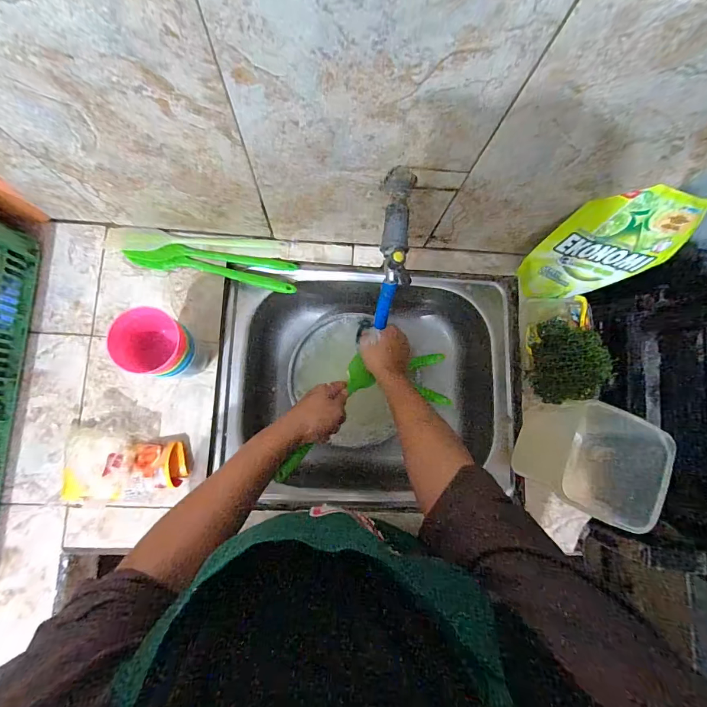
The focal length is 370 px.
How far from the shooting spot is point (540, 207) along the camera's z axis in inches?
19.14

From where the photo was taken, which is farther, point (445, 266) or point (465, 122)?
point (445, 266)

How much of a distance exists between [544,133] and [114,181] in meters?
0.499

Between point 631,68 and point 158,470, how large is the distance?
65.8cm

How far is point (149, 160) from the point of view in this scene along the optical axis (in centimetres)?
42.3

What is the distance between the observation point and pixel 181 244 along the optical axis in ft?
1.928

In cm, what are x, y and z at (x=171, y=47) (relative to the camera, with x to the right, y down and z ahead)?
(-14.0, -23.5, 28.2)

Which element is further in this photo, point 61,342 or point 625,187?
point 61,342

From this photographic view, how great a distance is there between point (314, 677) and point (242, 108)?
0.473 meters

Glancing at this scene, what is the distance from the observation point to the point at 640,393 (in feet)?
2.467

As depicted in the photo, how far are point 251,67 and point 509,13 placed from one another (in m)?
0.194

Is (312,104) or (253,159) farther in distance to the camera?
(253,159)

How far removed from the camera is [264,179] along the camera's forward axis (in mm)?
443

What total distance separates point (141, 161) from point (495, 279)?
54.7 cm

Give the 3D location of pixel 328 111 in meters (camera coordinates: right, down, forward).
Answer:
(-0.023, -0.224, 0.339)

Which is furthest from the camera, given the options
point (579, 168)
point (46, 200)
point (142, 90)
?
point (46, 200)

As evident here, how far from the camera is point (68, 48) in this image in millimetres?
286

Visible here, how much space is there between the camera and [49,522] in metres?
0.524

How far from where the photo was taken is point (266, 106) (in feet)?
1.094

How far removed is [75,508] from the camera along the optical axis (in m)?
0.519

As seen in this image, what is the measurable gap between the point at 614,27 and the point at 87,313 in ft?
2.279

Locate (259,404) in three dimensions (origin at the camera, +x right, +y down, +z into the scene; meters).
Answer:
(-0.178, 0.097, 0.694)

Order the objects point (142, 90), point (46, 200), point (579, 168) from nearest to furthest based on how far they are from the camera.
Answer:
point (142, 90), point (579, 168), point (46, 200)
